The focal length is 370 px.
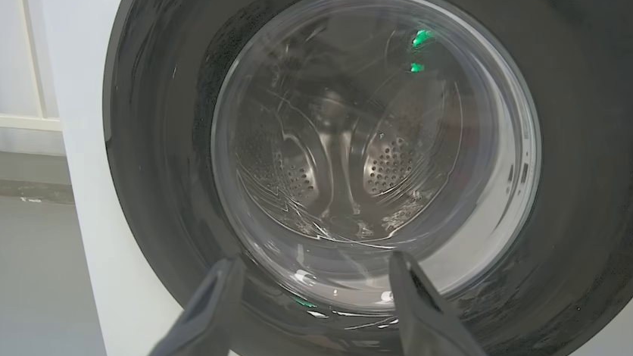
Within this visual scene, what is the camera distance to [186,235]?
365mm

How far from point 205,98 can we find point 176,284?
19.2 cm

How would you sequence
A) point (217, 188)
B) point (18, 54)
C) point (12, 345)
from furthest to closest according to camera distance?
point (18, 54)
point (12, 345)
point (217, 188)

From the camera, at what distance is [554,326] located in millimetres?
289

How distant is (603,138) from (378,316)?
262 mm

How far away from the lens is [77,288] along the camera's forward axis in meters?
0.690

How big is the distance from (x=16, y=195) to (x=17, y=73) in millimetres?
319

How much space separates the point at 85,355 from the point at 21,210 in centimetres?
56.1

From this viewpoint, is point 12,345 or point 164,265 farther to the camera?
point 12,345

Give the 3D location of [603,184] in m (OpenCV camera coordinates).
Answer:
(0.212, 0.005, 0.262)

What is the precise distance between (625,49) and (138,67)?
0.349 meters

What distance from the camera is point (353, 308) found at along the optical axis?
39.3cm

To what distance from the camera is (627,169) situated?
0.250 metres

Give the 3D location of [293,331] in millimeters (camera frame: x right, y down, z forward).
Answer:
(-24, 164, 384)

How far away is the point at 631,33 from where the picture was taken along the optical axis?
227mm

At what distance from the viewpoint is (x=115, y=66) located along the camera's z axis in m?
0.293

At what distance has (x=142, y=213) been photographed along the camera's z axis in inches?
13.80

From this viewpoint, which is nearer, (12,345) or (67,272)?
(12,345)

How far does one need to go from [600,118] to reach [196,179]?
33.4 cm

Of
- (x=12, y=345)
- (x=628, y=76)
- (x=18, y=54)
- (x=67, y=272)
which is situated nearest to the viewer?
(x=628, y=76)

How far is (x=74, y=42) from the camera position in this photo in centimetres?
31.3

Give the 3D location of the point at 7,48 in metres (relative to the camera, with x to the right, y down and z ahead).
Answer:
(-0.792, -0.331, 0.947)

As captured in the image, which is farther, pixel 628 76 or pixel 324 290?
pixel 324 290
